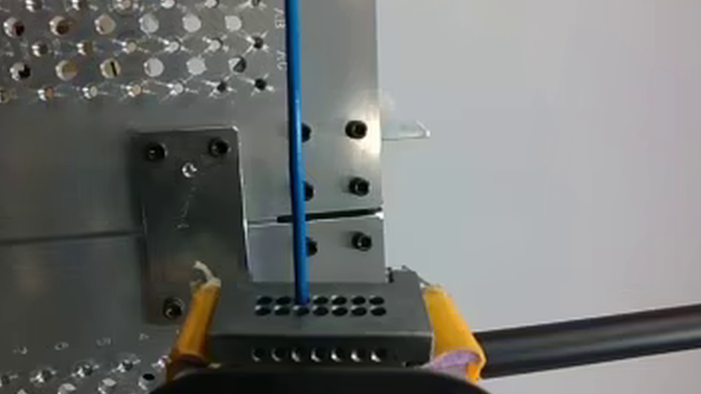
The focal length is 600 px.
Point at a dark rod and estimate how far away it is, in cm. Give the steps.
Pixel: (579, 342)
Edges: (604, 318), (610, 360)
Span in pixels = sqrt((610 - 604)^2 + (360 - 318)^2) = 42 px
Actual span: about 2.7 cm
Distance from the camera = focal length * actual span / span in pixels = 600 * 2.7 / 42 = 38.6 cm
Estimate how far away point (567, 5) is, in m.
0.346
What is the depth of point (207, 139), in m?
0.299
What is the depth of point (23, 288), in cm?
29.9
